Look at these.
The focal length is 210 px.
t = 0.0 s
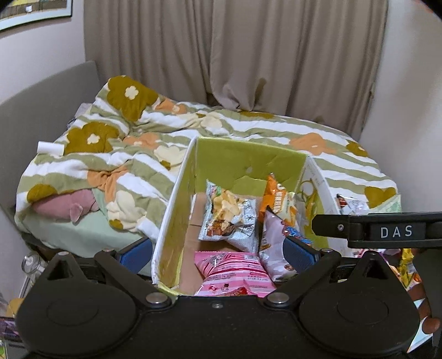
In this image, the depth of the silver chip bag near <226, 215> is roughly thirty-four centimetres.
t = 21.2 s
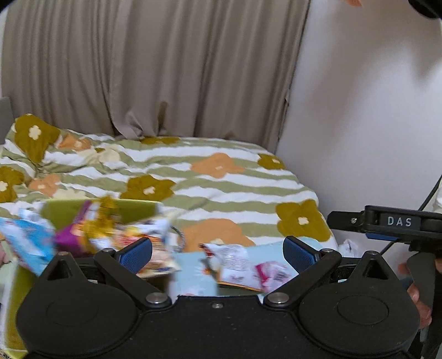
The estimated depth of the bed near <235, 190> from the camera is ninety-eight centimetres.
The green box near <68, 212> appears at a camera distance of thirty-two centimetres.
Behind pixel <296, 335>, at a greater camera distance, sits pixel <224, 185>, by ninety-five centimetres.
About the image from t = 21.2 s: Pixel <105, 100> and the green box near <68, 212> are one hundred eleven centimetres apart.
